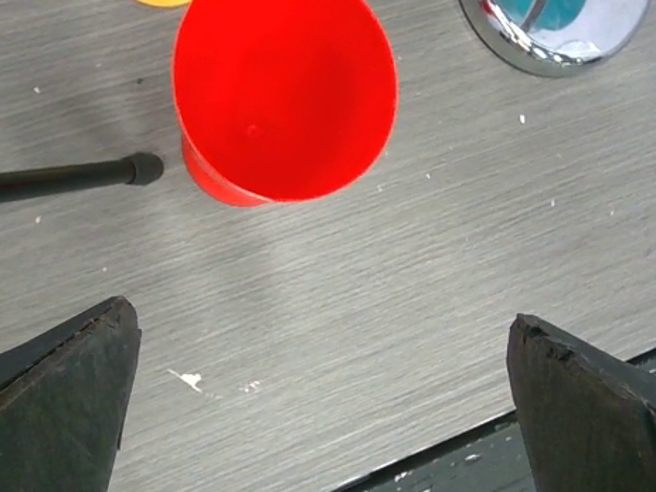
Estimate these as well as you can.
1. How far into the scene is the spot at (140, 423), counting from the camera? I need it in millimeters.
Around 365mm.
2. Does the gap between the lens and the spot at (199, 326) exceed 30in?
No.
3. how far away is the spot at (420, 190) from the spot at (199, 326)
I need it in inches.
They're about 6.5in apart.
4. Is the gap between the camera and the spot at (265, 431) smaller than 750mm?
Yes.
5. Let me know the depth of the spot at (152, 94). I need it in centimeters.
About 36.2cm from the camera.
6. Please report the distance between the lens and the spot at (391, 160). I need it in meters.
Maybe 0.397m.
